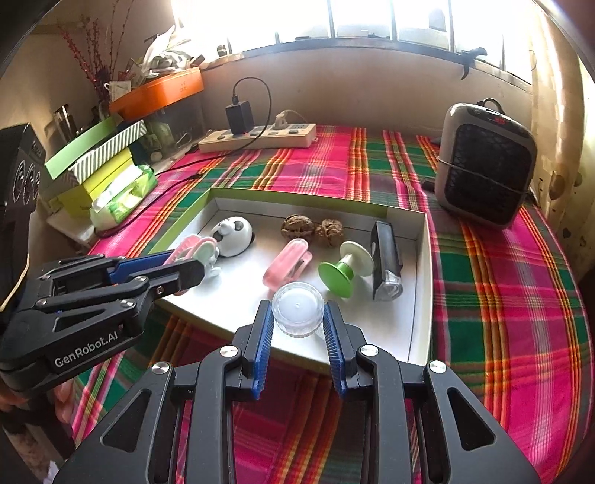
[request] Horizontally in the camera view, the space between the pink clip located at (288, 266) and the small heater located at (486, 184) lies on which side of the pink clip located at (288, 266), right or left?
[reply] Right
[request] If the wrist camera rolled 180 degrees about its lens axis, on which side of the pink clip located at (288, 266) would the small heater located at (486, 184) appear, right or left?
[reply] Left
